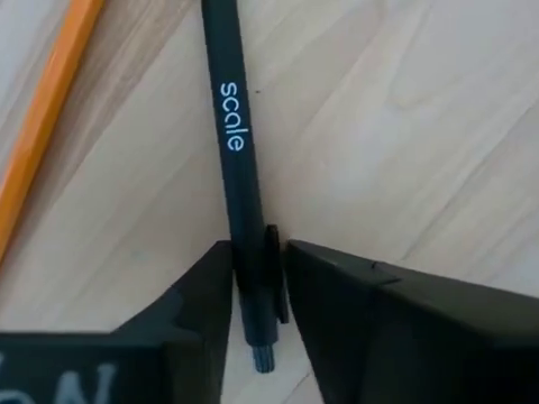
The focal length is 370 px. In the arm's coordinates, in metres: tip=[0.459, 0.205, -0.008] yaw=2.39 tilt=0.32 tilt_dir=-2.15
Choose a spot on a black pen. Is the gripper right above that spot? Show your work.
Black pen: at (235, 168)
Going straight down, the gripper lands at: (261, 263)
Gap right in the picture ≈ -0.007 m
Gap up in the picture ≈ 0.028 m
Picture right, in the arm's axes = (cos(yaw), sin(yaw)) = (cos(2.39), sin(2.39)) = (-0.731, 0.683)
Picture up, in the arm's axes = (-sin(yaw), cos(yaw)) = (-0.683, -0.731)
Move = gap right · picture right + gap up · picture up = -0.007 · (-0.731, 0.683) + 0.028 · (-0.683, -0.731) = (-0.014, -0.025) m
Target = tip + move = (0.459, 0.205) + (-0.014, -0.025) = (0.445, 0.180) m
Distance to move = √((-0.014)² + (-0.025)²) = 0.029 m
Lined up (within 0.02 m)? 0.029 ≥ 0.02, so no
